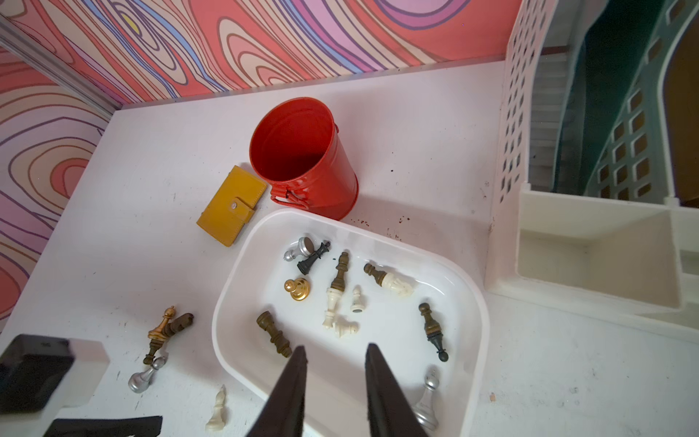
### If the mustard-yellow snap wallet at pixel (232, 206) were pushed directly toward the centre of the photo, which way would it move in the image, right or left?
right

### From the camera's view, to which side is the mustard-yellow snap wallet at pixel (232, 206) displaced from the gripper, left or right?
left

